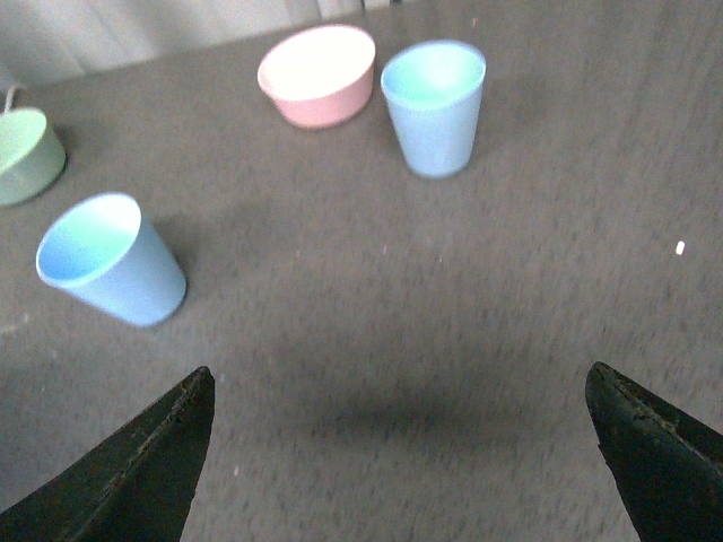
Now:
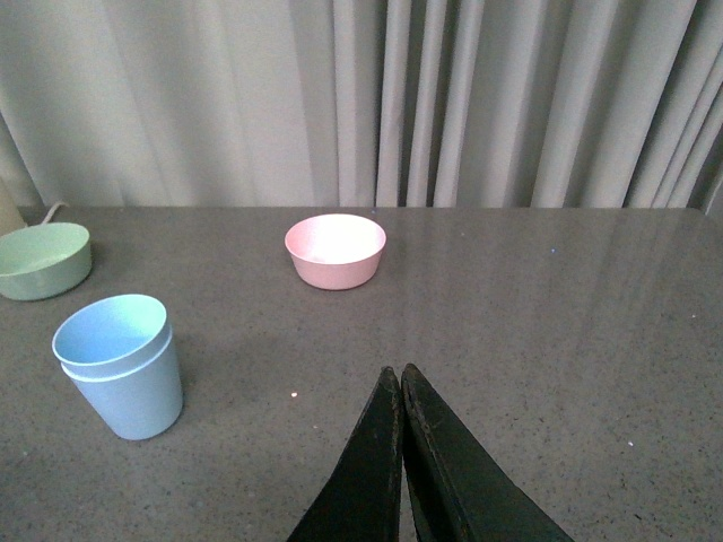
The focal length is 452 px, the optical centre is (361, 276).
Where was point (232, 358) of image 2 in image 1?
[228, 226]
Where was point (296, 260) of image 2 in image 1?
[278, 100]
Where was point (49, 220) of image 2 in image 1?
[9, 109]
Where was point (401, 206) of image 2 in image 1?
[395, 3]
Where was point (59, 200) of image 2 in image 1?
[14, 83]
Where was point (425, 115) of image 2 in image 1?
out of view
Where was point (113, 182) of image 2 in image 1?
[60, 46]
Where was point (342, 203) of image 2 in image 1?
[325, 12]
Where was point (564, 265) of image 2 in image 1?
[604, 38]
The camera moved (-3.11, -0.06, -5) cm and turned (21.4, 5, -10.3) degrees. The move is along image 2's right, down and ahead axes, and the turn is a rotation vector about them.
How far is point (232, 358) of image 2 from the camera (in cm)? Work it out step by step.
Same point in image 1: (228, 226)
Lens distortion: small
Corrected for the turn = (228, 226) rotated by (-21.4, -5, 10.3) degrees = (177, 370)
Parallax in x = 177 - 232 = -55 px
Pixels from centre = 177 - 361 = -184 px
Depth = (focal length * move right - pixels from centre * move ahead) / parallax = (452 * (-3.11) - (-184) * (-5)) / (-55) = (-1405.72 - 920) / (-55) = -2325.72 / (-55) = 42.3 cm
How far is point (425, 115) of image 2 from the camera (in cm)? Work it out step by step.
Same point in image 1: out of view, so can't triangulate
Depth by eye ≈ 61.7 cm
